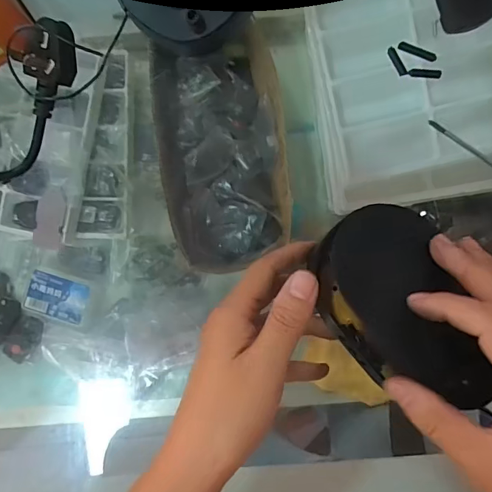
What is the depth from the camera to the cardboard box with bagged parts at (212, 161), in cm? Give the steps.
Edges: (212, 53), (239, 270)
Real span parallel to the image plane ≈ 27.6 cm
Apparent span = √((239 - 212)² + (270 - 53)²) = 219 px
Focal length ≈ 420 px
Distance = focal length × real span / apparent span = 420 × 27.6 / 219 = 52.9 cm
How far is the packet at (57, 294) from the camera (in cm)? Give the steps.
Edges: (27, 288), (87, 306)
Real span parallel to the image plane ≈ 8.3 cm
Apparent span = √((87 - 27)² + (306 - 288)²) = 63 px
Distance = focal length × real span / apparent span = 420 × 8.3 / 63 = 55.3 cm
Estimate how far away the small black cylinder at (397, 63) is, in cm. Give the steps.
Edges: (389, 47), (404, 75)
Real span parallel to the image plane ≈ 2.0 cm
Apparent span = √((404 - 389)² + (75 - 47)²) = 32 px
Distance = focal length × real span / apparent span = 420 × 2.0 / 32 = 26.2 cm
